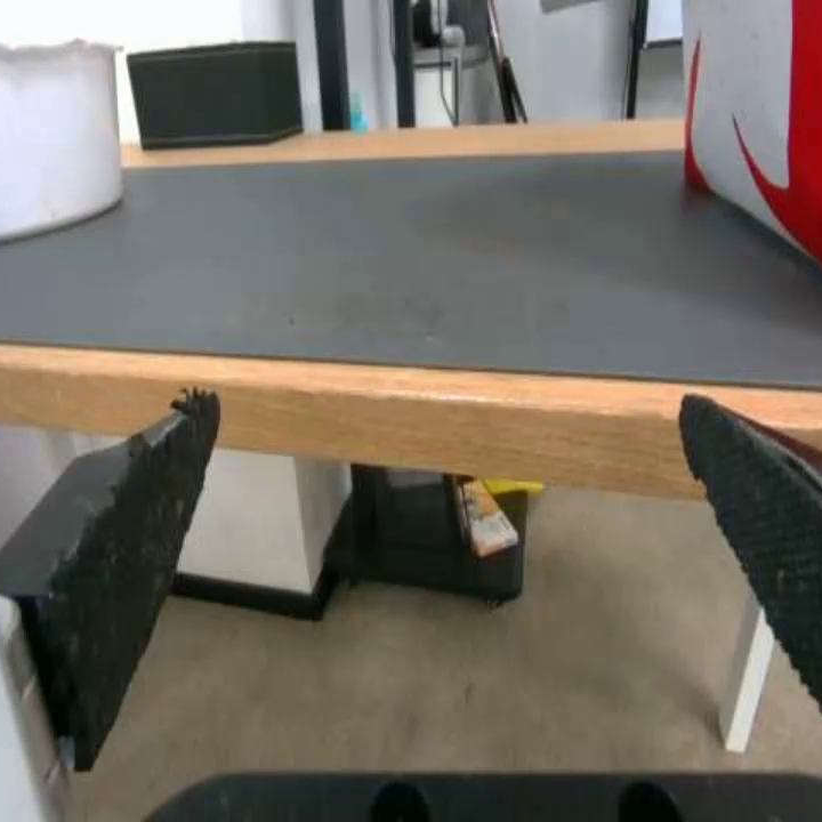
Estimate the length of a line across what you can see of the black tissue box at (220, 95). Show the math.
Real span ≈ 22.4 cm
Edges: (134, 103), (298, 89)
Apparent span = √((298 − 134)² + (103 − 89)²) = 165 px
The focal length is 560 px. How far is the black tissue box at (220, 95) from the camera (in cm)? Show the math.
Depth = focal length × real span ÷ apparent span = 560 × 22.4 ÷ 165 = 76.0 cm
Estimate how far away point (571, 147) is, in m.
0.571
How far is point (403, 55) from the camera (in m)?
1.397
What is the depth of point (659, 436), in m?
0.215
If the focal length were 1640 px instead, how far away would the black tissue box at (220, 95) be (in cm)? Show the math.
Depth = focal length × real span ÷ apparent span = 1640 × 22.4 ÷ 165 = 222.6 cm
